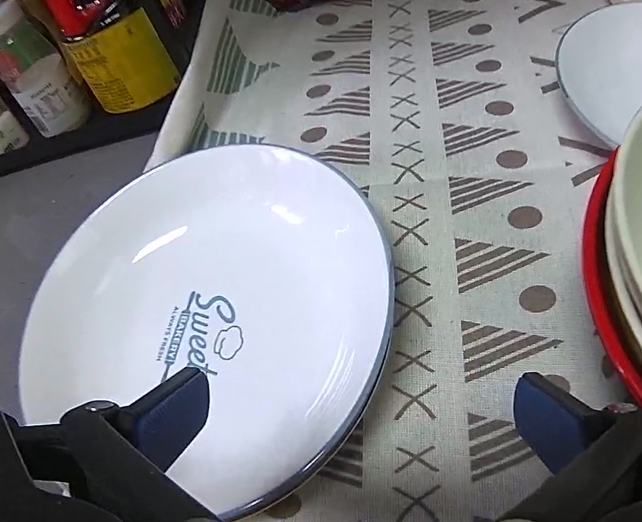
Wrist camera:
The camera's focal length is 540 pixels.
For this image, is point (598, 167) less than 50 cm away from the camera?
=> yes
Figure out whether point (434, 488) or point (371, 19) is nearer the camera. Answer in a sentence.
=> Looking at point (371, 19) and point (434, 488), the camera sits closer to point (434, 488).
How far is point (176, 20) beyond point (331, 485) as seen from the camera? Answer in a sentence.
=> Point (176, 20) is farther from the camera than point (331, 485) by 14.6 cm.
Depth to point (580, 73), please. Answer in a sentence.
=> The distance between the camera and point (580, 73) comes out to 29.5 cm.
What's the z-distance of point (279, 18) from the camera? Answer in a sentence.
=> The distance between the camera and point (279, 18) comes out to 44.8 cm.
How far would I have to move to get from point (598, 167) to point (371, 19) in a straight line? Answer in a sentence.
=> The vector from point (598, 167) to point (371, 19) has a length of 23.7 cm.
